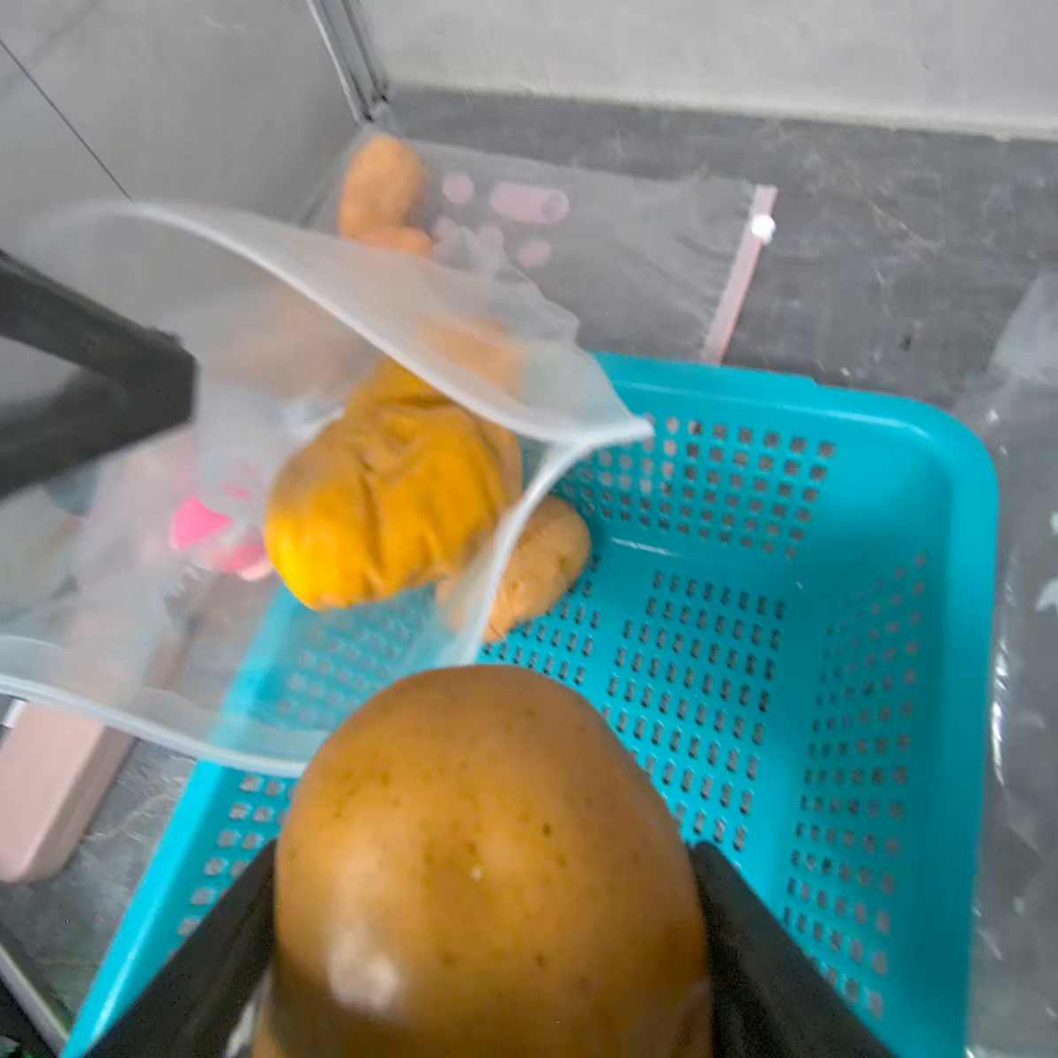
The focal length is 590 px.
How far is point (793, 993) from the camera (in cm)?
6.7
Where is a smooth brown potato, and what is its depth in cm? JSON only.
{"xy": [489, 841], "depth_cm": 7.1}
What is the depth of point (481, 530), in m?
0.189
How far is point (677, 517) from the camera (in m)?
0.305
